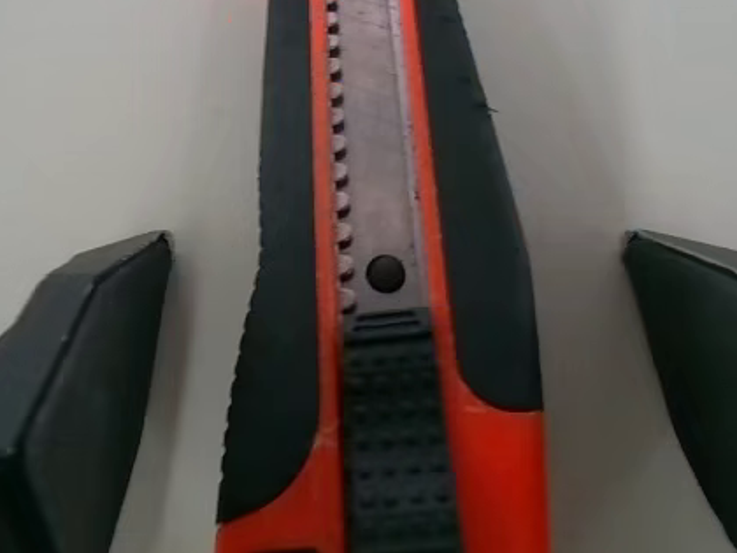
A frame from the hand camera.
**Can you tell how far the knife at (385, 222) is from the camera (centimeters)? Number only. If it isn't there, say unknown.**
8.6

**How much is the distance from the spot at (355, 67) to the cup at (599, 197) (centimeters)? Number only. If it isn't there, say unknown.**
unknown

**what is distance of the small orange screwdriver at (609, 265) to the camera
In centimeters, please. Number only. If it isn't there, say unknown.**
unknown

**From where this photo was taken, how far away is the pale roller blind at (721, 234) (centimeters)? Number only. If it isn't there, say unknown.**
unknown

